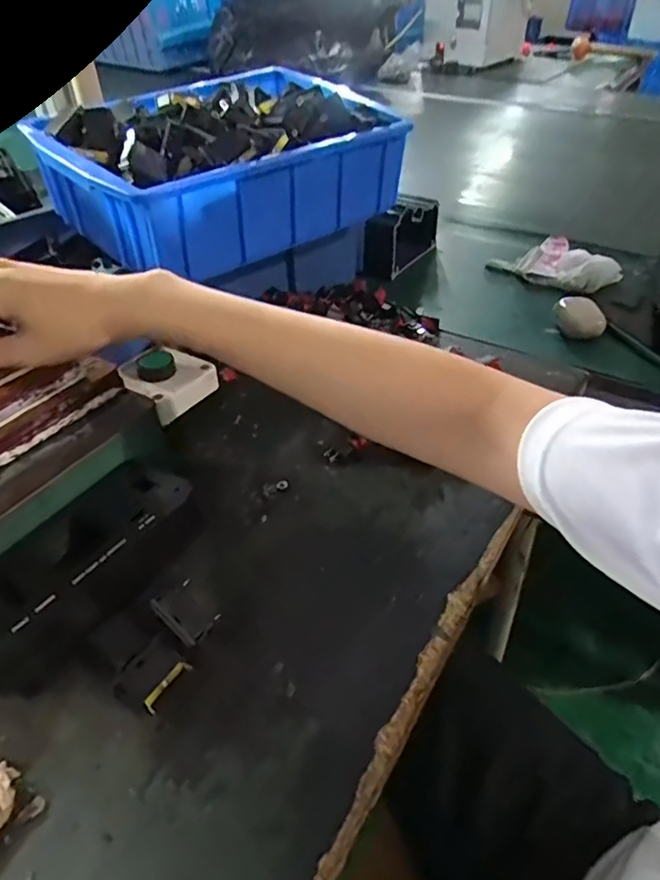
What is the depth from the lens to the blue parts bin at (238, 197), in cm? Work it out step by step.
Edge pixels: (52, 207), (411, 128)
Real size across the line of sight ≈ 33.3 cm
Apparent size = sqrt((411 - 52)^2 + (207 - 128)^2) = 368 px
Focal length ≈ 590 px
Depth = focal length * real size / apparent size = 590 * 33.3 / 368 = 53.4 cm
